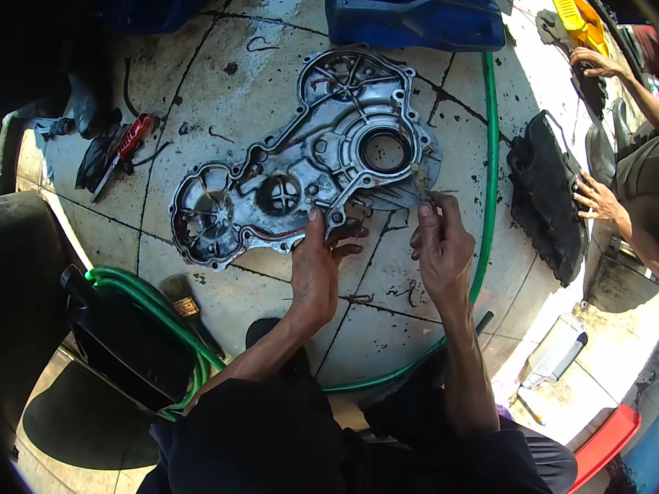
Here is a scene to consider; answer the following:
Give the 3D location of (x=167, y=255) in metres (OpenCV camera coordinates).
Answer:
(-0.276, 0.012, 0.369)

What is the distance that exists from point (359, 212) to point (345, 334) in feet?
0.750

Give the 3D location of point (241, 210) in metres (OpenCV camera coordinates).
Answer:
(-0.117, -0.049, 0.322)

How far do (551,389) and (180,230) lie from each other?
1203 millimetres

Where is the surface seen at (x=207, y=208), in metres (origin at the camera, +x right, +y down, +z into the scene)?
(-0.181, -0.059, 0.343)

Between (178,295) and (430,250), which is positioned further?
(178,295)

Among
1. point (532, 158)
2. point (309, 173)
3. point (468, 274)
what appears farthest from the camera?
point (532, 158)

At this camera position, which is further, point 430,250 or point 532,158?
point 532,158

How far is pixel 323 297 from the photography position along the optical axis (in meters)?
0.288

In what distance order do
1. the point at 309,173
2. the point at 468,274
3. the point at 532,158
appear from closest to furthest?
1. the point at 468,274
2. the point at 309,173
3. the point at 532,158

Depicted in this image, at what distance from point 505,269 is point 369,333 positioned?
33.0 cm

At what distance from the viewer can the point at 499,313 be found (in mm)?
497

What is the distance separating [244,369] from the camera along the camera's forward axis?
0.284 meters

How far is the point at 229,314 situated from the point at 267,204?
0.213 m

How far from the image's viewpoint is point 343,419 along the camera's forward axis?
20.66 inches

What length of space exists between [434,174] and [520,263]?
0.358m

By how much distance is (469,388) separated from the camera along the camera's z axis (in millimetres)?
264

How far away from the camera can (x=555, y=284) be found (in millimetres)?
498

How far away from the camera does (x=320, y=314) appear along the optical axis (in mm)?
288

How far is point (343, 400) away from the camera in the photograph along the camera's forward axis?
0.528 metres

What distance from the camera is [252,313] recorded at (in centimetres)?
41.9

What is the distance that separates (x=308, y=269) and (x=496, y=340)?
1.879 feet

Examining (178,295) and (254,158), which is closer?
(254,158)
